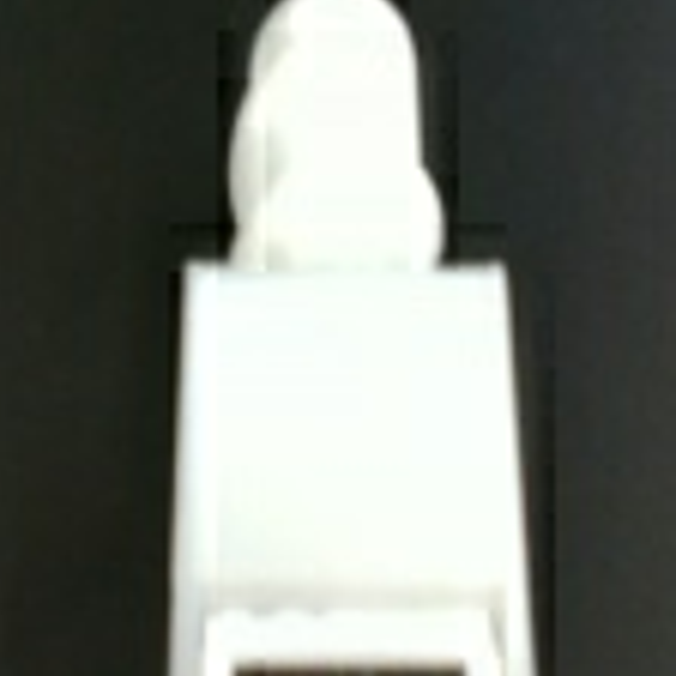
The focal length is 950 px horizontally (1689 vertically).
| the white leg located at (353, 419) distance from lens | 9 cm |
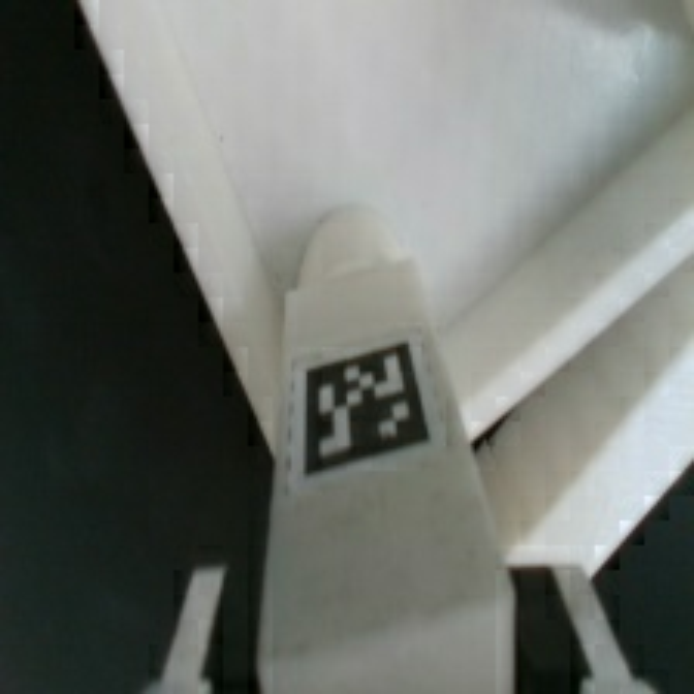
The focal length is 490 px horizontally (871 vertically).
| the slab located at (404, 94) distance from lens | 13 cm |
